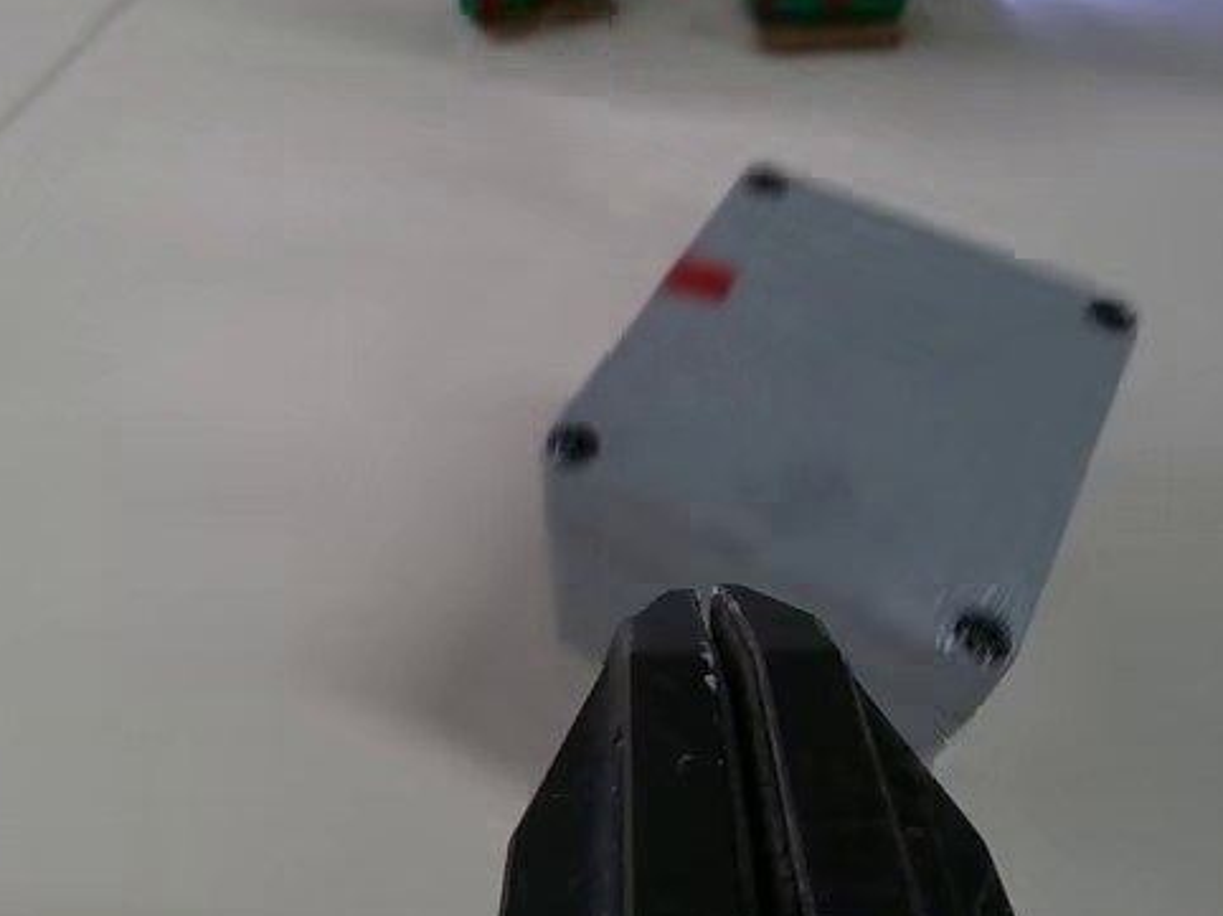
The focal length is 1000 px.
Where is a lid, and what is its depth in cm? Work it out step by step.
Pixel: (853, 432)
Endpoints: (591, 378), (1057, 550)
Span in the image = sqrt((1057 - 591)^2 + (550 - 378)^2) = 497 px
Actual span ≈ 7.0 cm
Depth = focal length * actual span / span in the image = 1000 * 7.0 / 497 = 14.1 cm
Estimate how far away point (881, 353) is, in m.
0.154
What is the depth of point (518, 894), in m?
0.061
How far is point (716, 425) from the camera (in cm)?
14.4
